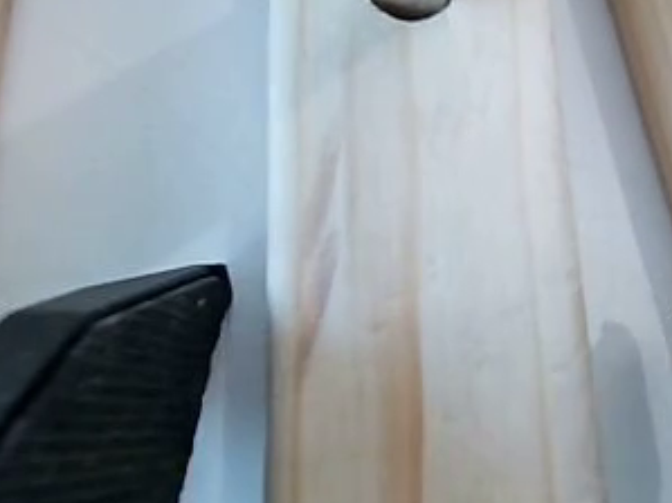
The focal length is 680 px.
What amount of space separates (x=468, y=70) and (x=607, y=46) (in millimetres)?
41

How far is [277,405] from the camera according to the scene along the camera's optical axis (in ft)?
0.28

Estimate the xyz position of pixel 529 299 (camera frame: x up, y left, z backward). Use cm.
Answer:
(-0.6, -2.5, -8.6)

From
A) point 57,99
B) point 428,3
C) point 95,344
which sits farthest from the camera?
point 57,99

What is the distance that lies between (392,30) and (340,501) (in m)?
0.06

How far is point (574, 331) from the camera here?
85 millimetres

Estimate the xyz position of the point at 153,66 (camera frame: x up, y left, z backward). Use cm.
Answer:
(3.0, 2.9, -11.6)

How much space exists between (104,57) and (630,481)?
4.12 inches

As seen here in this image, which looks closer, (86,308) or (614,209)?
(86,308)

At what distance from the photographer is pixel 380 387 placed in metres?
0.09

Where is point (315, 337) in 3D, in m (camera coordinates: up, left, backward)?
(-0.011, 0.002, -0.087)

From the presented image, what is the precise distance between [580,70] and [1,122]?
95 mm

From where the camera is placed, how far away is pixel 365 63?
0.10 meters

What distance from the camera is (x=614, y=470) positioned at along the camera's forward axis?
96 millimetres

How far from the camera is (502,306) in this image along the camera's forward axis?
0.09 metres

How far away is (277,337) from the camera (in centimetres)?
8.9

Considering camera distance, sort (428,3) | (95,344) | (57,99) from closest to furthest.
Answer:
1. (95,344)
2. (428,3)
3. (57,99)

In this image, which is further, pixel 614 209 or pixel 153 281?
pixel 614 209

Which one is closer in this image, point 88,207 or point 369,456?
point 369,456

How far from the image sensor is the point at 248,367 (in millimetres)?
106

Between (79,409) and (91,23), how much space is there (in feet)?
0.23

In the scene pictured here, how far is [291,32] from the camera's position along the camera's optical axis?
3.81 inches
